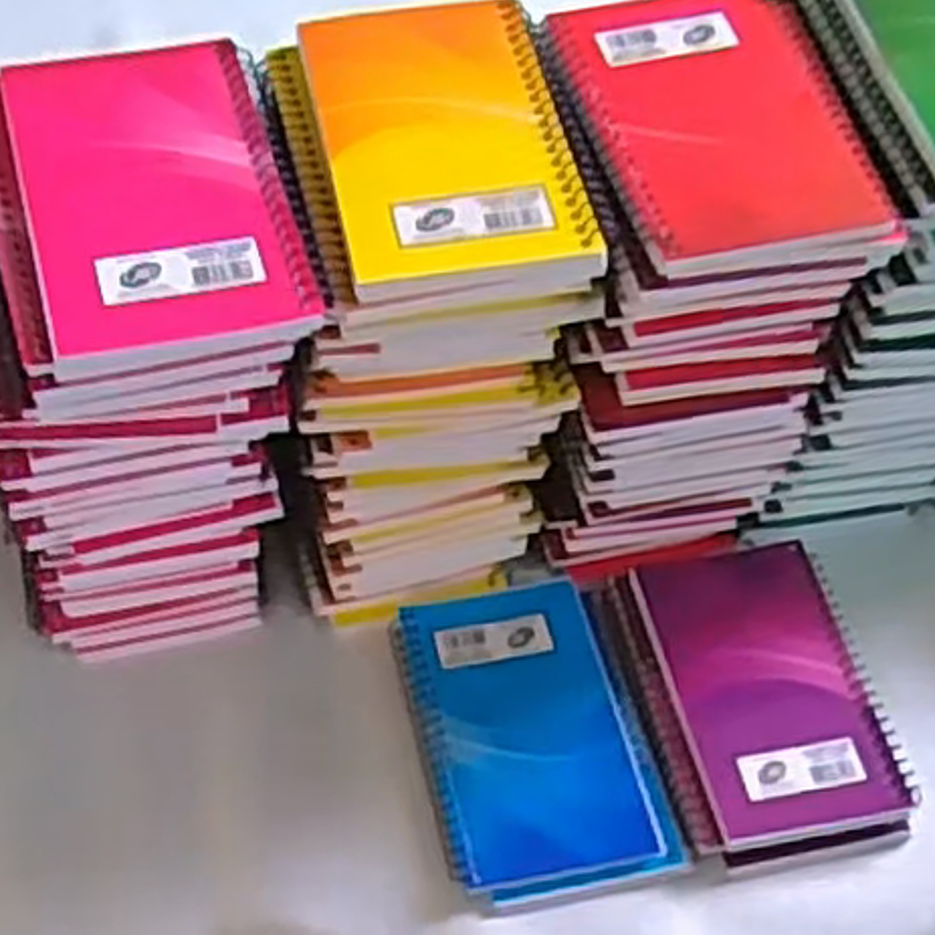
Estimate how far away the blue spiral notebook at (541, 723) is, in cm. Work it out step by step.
Edges: (503, 589), (579, 891)
Real size ≈ 13.1 cm
Apparent size = √((579 − 503)² + (891 − 589)²) = 311 px
Focal length ≈ 1340 px
Depth = focal length × real size / apparent size = 1340 × 13.1 / 311 = 56.4 cm
